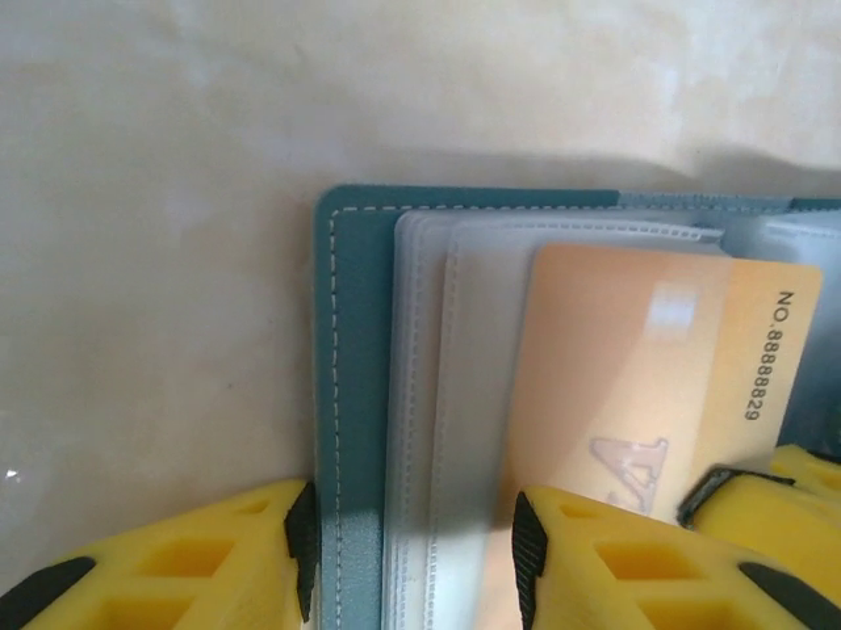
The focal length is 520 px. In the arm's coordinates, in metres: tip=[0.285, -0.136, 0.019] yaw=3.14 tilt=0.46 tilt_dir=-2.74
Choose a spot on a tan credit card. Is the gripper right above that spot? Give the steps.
Tan credit card: at (631, 368)
Going straight down, the gripper lands at: (416, 507)
Gap right in the image ≈ 0.035 m
Gap up in the image ≈ 0.026 m
Image right, in the arm's axes = (cos(yaw), sin(yaw)) = (cos(3.14), sin(3.14)) = (-1.000, 0.002)
Image up, in the arm's axes = (-sin(yaw), cos(yaw)) = (-0.002, -1.000)
Move = gap right · image right + gap up · image up = 0.035 · (-1.000, 0.002) + 0.026 · (-0.002, -1.000) = (-0.035, -0.026) m
Target = tip + move = (0.285, -0.136) + (-0.035, -0.026) = (0.250, -0.162) m
Distance to move = √((-0.035)² + (-0.026)²) = 0.044 m
Lined up (within 0.02 m)? 0.044 ≥ 0.02, so no
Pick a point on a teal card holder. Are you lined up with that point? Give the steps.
Teal card holder: at (348, 394)
Going straight down, the gripper lands at: (416, 507)
Gap right in the image ≈ -0.011 m
Gap up in the image ≈ 0.024 m
Image right, in the arm's axes = (cos(yaw), sin(yaw)) = (cos(3.14), sin(3.14)) = (-1.000, 0.002)
Image up, in the arm's axes = (-sin(yaw), cos(yaw)) = (-0.002, -1.000)
Move = gap right · image right + gap up · image up = -0.011 · (-1.000, 0.002) + 0.024 · (-0.002, -1.000) = (0.011, -0.024) m
Target = tip + move = (0.285, -0.136) + (0.011, -0.024) = (0.296, -0.160) m
Distance to move = √(0.011² + (-0.024)²) = 0.026 m
Lined up (within 0.02 m)? 0.026 ≥ 0.02, so no
